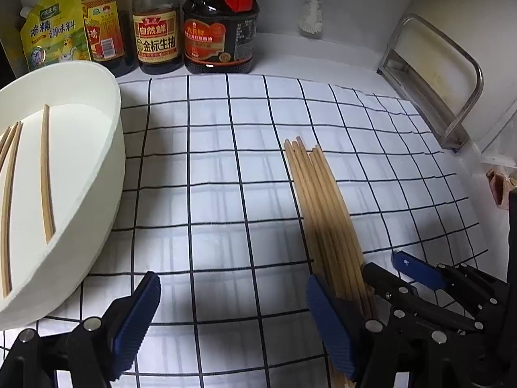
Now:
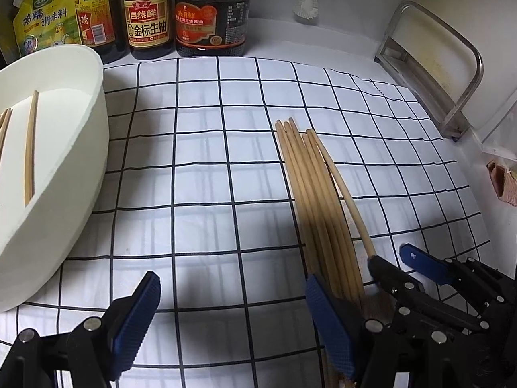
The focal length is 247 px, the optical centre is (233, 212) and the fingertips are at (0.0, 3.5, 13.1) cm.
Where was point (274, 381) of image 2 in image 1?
[285, 386]
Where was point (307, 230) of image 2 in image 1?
[314, 246]
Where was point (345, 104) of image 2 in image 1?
[349, 121]
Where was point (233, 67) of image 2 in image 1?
[242, 85]
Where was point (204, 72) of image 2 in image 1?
[214, 89]
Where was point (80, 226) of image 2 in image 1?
[102, 244]
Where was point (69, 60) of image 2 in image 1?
[80, 75]
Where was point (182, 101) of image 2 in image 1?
[194, 120]
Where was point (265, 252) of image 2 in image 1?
[276, 268]
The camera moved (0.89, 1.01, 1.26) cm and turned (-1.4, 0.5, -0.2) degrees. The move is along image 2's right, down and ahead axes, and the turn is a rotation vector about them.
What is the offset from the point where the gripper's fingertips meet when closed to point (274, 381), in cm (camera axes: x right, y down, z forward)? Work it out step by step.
Same point in image 1: (285, 386)
Lens distortion: too large to triangulate
Depth by eye ≈ 13.3 cm
Right of the camera ≈ 2.7 cm
Down from the camera ≈ 11.2 cm
Offset = (right, down, depth) - fingertips = (2.7, 11.2, 13.3) - (0.0, 3.5, 13.1) = (2.7, 7.7, 0.2) cm
Between the fingers? no
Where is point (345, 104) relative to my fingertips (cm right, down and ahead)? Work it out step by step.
Same point in image 1: (349, 121)
Lens distortion: too large to triangulate
Depth by eye ≈ 25.7 cm
Right of the camera ≈ 13.6 cm
Down from the camera ≈ -13.0 cm
Offset = (right, down, depth) - fingertips = (13.6, -13.0, 25.7) - (0.0, 3.5, 13.1) = (13.6, -16.5, 12.6) cm
Between the fingers? no
